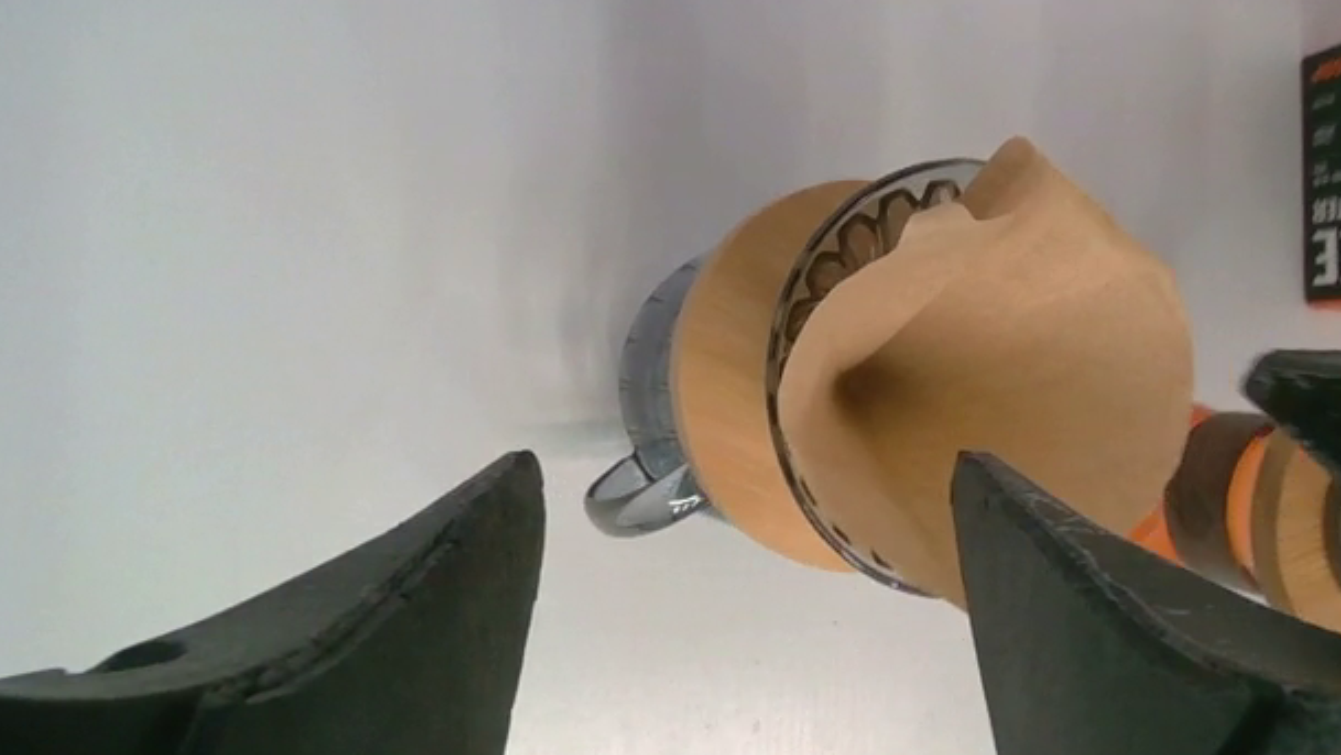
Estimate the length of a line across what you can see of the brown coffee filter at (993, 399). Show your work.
True span: about 10.1 cm
Edge pixels: (846, 534), (1152, 255)
Apparent span = sqrt((1152 - 846)^2 + (534 - 255)^2) = 414 px
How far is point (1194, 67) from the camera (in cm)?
47.1
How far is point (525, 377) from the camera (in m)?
0.357
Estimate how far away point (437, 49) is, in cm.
34.6
